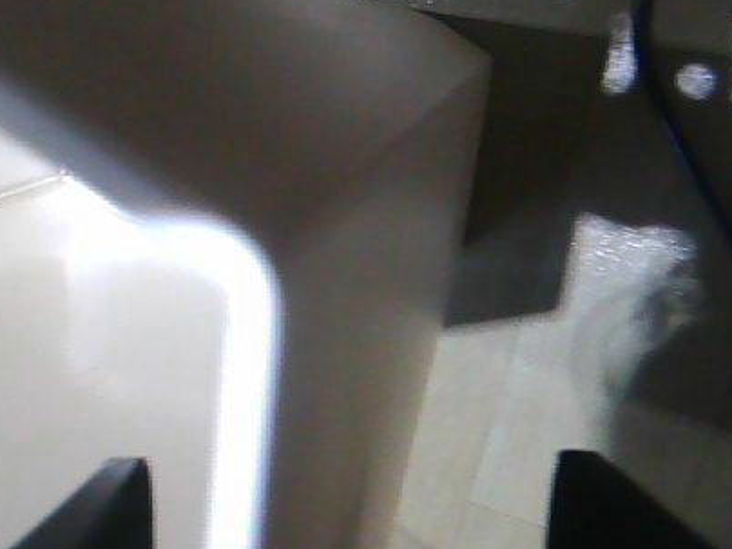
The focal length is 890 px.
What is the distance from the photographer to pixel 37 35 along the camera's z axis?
0.459ft

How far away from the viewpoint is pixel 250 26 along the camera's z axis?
226mm

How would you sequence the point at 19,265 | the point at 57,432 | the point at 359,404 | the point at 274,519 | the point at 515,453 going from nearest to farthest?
the point at 274,519 < the point at 359,404 < the point at 57,432 < the point at 19,265 < the point at 515,453

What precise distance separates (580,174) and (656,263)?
0.069 m

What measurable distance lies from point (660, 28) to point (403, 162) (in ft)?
1.106

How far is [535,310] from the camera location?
1.823 ft

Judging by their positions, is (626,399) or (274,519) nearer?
(274,519)

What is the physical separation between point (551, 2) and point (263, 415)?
453 mm

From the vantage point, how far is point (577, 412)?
0.567 meters

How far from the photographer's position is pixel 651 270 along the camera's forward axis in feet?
1.761

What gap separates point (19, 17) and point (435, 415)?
475 mm

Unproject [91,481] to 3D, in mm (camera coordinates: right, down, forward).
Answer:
(-32, 24, 104)

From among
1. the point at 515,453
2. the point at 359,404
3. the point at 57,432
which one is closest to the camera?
the point at 359,404

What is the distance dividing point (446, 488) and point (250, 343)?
0.515 m

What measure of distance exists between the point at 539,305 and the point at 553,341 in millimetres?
25

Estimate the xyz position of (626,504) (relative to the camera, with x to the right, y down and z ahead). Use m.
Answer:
(0.029, 0.026, 0.101)

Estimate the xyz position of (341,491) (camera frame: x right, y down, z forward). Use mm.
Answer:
(-5, 46, 189)

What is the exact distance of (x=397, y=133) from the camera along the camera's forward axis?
0.218 m

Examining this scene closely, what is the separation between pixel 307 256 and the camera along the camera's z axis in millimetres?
124

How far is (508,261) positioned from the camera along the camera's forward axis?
0.552 m

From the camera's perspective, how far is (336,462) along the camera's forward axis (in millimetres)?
173

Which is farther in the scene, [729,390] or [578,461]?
[729,390]
